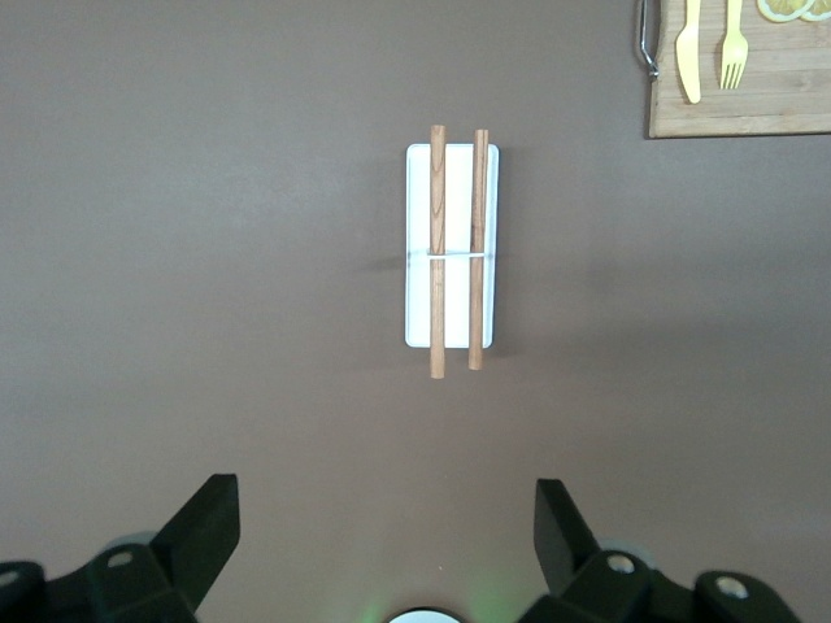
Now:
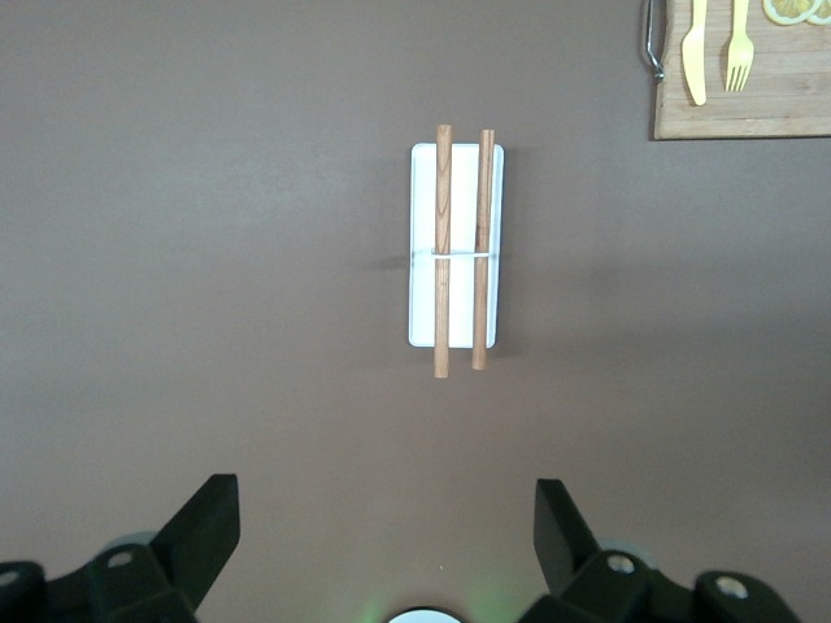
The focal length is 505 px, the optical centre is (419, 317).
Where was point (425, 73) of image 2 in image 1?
[419, 73]
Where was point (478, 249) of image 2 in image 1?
[473, 249]
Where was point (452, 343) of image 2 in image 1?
[448, 343]
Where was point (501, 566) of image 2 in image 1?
[500, 566]
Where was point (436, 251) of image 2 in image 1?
[431, 251]
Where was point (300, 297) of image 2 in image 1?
[296, 299]
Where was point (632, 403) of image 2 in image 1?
[630, 401]
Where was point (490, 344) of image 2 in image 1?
[486, 344]
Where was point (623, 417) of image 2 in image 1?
[621, 416]
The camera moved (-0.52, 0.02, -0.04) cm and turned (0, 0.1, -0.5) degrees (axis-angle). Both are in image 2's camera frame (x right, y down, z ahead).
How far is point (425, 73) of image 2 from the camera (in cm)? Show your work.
Match in image 1: (419, 73)
Lens distortion: small
Corrected for the turn = (419, 73) rotated by (0, -0.1, 0.5) degrees = (420, 73)
Parallax in x = 420 - 425 = -5 px, too small to triangulate
Depth ≈ 57.3 cm
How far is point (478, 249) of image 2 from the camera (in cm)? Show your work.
Match in image 1: (473, 249)
Lens distortion: small
Corrected for the turn = (473, 249) rotated by (0, -0.1, 0.5) degrees = (473, 249)
Parallax in x = 473 - 478 = -5 px, too small to triangulate
Depth ≈ 53.0 cm
